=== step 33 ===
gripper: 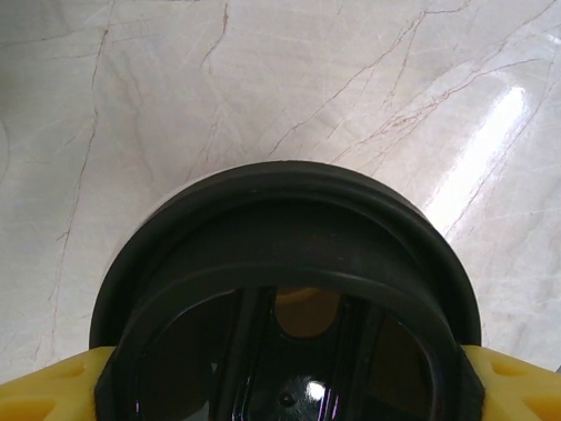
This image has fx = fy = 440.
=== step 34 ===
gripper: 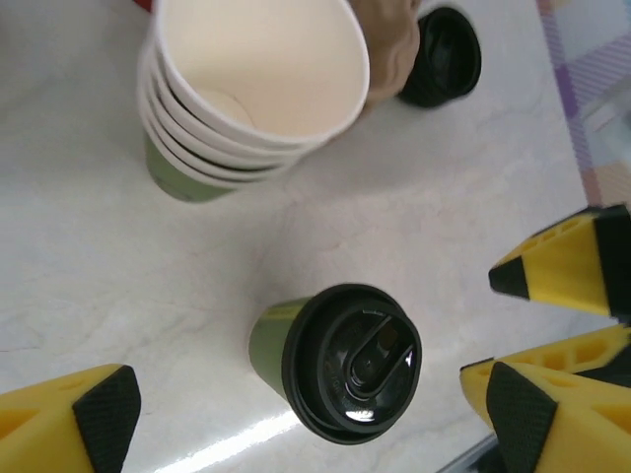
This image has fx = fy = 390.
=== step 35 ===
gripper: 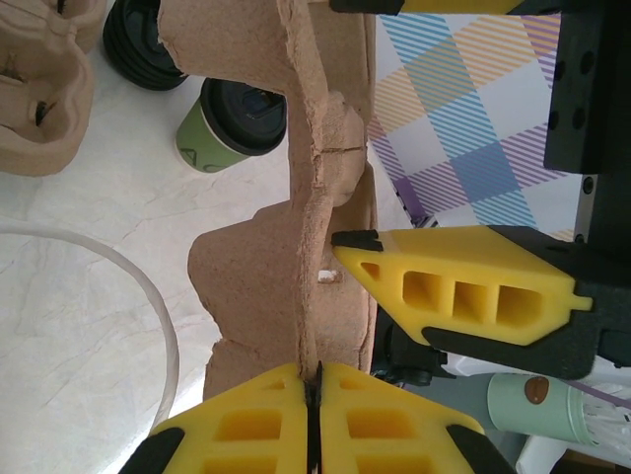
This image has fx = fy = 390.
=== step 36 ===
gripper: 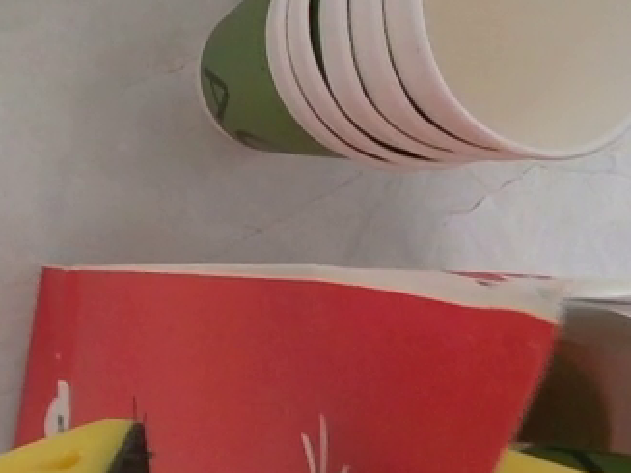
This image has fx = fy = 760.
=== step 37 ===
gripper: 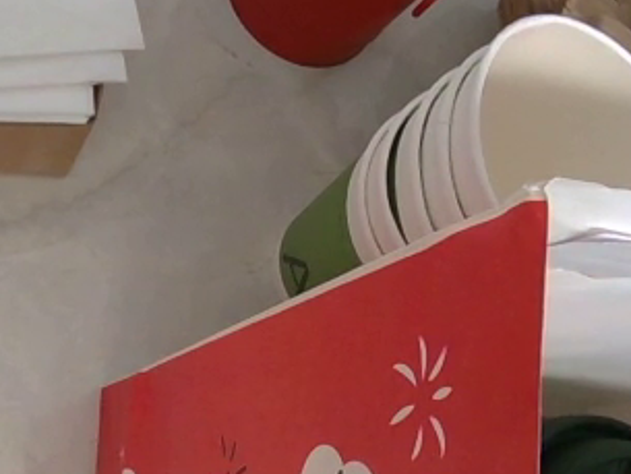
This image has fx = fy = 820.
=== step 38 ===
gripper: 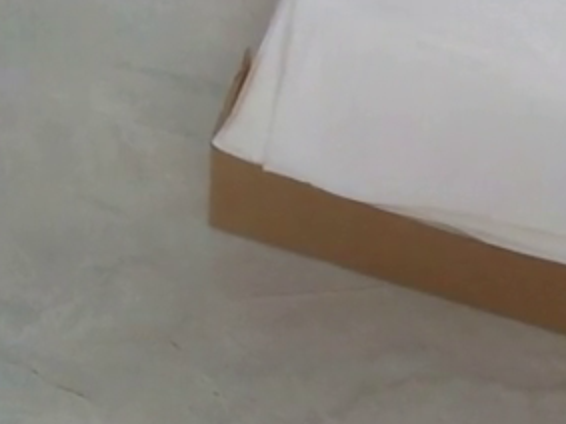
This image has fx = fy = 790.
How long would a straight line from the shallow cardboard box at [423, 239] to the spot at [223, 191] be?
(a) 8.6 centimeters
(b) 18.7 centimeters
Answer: (a)
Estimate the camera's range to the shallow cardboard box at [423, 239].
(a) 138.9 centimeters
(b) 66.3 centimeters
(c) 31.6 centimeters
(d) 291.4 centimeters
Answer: (c)
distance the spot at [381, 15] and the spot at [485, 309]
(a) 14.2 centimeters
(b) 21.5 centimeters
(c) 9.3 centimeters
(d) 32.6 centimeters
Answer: (a)
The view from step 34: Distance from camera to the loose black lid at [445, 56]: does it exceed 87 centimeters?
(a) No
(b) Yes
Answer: (a)
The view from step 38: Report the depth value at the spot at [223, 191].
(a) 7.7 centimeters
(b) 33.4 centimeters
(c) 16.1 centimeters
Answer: (b)
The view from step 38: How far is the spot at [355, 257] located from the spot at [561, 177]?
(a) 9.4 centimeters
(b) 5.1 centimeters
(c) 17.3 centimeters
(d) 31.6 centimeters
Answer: (a)
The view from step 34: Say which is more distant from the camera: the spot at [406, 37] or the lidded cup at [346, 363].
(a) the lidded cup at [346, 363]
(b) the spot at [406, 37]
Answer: (b)
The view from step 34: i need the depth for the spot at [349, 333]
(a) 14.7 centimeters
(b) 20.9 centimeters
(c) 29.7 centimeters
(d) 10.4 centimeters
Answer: (b)
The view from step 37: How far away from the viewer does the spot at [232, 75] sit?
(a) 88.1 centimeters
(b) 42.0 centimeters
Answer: (b)
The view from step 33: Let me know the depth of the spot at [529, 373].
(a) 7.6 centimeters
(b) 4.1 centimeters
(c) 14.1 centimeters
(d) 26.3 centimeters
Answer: (a)
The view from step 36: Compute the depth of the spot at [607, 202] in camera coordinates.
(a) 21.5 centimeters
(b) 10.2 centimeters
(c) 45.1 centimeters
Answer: (c)
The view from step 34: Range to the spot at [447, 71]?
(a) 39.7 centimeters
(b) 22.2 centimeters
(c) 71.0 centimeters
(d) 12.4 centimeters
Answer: (a)
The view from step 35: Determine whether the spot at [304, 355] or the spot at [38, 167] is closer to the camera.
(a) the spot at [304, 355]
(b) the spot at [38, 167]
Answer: (a)
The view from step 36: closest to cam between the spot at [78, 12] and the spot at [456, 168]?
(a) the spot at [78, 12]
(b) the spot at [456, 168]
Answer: (a)
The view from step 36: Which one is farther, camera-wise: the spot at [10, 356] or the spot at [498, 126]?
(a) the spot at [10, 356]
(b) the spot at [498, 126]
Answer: (a)
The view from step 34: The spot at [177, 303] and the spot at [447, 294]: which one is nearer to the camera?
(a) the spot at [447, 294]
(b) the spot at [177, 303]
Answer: (b)
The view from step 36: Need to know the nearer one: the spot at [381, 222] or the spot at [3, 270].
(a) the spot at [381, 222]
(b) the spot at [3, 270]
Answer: (b)
